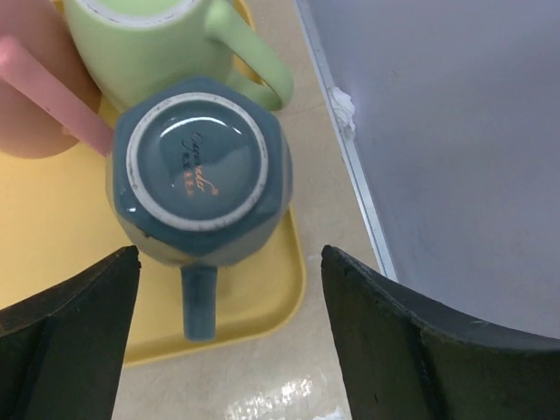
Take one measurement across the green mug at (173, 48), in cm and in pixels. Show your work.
Physical size ≈ 8.4 cm
Edges: (77, 48), (270, 48)
Apparent size = 270 − 77 = 193 px
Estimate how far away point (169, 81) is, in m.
0.172
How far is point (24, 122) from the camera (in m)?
0.189
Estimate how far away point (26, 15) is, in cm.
15.8
